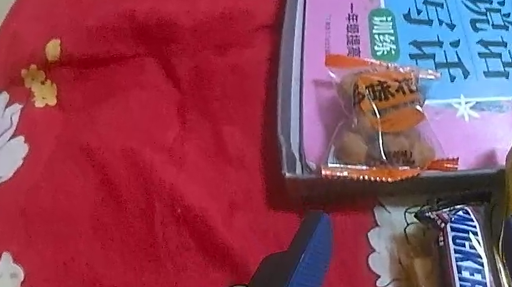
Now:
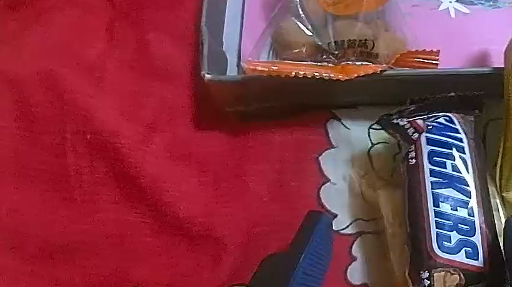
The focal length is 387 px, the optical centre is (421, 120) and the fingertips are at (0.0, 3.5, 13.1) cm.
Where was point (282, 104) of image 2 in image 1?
[337, 192]
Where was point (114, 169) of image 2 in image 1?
[200, 238]
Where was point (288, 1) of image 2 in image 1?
[348, 120]
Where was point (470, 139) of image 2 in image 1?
[481, 225]
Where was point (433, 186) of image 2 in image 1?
[457, 260]
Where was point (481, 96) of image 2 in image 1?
[488, 191]
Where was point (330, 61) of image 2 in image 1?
[380, 167]
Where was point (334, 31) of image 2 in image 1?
[382, 144]
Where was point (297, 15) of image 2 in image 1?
[355, 131]
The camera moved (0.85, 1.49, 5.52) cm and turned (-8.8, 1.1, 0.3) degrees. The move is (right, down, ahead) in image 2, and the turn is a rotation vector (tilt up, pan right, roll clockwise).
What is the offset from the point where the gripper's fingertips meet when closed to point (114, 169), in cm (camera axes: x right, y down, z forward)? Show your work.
Same point in image 1: (200, 238)
Lens distortion: too large to triangulate
Depth ≈ 12.1 cm
Right of the camera ≈ -12.7 cm
Down from the camera ≈ 2.0 cm
Offset = (right, down, depth) - fingertips = (-12.7, 2.0, 12.1) - (0.0, 3.5, 13.1) = (-12.7, -1.5, -1.0) cm
If I closed now, would that point be between the fingertips? no
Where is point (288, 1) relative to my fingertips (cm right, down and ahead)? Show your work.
Same point in image 1: (348, 120)
Lens distortion: too large to triangulate
Depth ≈ 13.2 cm
Right of the camera ≈ -4.9 cm
Down from the camera ≈ -4.4 cm
Offset = (right, down, depth) - fingertips = (-4.9, -4.4, 13.2) - (0.0, 3.5, 13.1) = (-4.9, -7.9, 0.1) cm
If I closed now, would that point be between the fingertips? no
